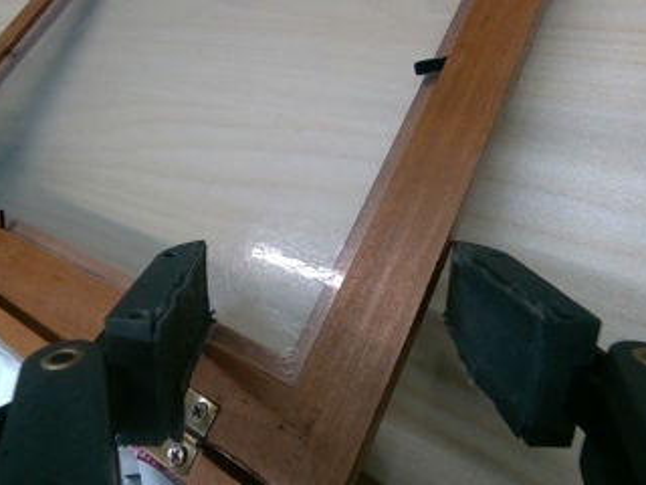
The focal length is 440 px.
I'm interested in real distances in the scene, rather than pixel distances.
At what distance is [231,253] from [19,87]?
0.204 metres

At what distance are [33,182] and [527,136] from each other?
0.755ft

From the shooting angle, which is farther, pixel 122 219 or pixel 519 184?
pixel 122 219

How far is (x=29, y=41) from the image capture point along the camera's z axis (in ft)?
0.715

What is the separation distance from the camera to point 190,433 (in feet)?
0.298

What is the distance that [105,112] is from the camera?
214 mm

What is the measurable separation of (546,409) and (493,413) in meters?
0.052

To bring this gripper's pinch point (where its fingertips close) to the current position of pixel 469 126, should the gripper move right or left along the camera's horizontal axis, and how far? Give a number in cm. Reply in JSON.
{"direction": "right", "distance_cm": 3.4}

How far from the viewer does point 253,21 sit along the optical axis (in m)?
0.194

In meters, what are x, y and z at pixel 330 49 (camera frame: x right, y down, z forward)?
(0.002, -0.076, 0.174)

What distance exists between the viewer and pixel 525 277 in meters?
0.079

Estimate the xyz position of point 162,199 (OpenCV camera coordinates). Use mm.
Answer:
(-69, -19, 182)

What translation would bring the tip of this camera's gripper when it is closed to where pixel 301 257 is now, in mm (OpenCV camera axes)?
(-8, -1, 38)

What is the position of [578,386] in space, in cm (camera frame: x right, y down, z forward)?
(3.8, 2.2, 6.9)

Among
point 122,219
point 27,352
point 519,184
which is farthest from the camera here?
point 122,219

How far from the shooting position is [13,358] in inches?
4.98

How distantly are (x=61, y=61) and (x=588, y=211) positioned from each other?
27.3 centimetres

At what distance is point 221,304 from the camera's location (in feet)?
0.515

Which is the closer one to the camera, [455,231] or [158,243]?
[455,231]

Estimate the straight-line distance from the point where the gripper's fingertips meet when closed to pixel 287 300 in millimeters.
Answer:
40

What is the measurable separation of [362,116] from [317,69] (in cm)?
3.1

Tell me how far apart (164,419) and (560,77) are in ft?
0.469

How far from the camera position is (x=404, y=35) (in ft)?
0.534

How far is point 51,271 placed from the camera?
127mm

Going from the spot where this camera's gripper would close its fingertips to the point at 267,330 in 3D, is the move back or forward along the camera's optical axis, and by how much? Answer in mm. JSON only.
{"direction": "forward", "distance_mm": 35}

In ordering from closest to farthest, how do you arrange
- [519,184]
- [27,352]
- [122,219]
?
[27,352] → [519,184] → [122,219]
